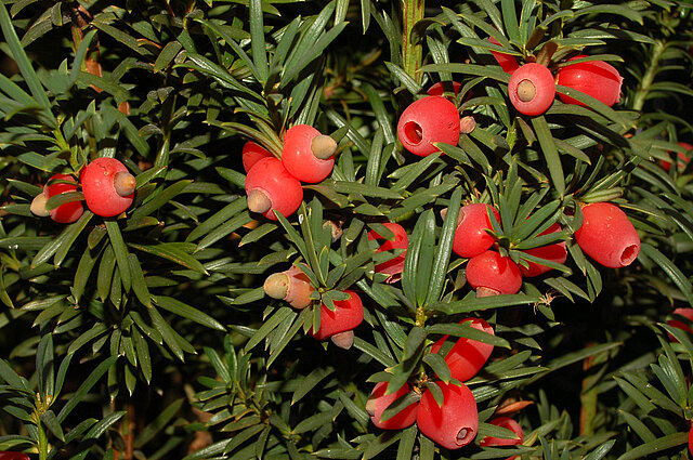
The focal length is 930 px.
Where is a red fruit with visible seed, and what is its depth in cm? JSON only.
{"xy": [607, 235], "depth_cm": 16.3}
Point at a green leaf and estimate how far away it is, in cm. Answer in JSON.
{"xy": [550, 153], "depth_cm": 15.7}
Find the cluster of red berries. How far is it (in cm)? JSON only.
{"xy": [455, 398], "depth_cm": 15.9}
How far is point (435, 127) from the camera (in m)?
0.161
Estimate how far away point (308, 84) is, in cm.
16.8
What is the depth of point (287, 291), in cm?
15.8
